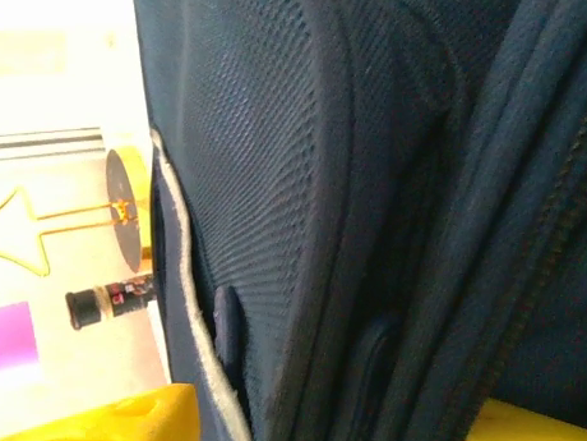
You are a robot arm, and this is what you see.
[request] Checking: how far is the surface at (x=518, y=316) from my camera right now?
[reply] Measured from the camera, the surface at (x=518, y=316) is 6.3 centimeters away.
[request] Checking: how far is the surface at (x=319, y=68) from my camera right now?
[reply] Measured from the camera, the surface at (x=319, y=68) is 6.5 centimeters away.
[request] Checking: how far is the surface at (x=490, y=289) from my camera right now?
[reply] Measured from the camera, the surface at (x=490, y=289) is 6.3 centimeters away.
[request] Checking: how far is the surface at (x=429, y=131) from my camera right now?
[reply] Measured from the camera, the surface at (x=429, y=131) is 6.8 centimeters away.
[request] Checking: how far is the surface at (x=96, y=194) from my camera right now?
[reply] Measured from the camera, the surface at (x=96, y=194) is 78.9 centimeters away.
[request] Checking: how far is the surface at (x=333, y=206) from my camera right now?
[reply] Measured from the camera, the surface at (x=333, y=206) is 6.6 centimeters away.
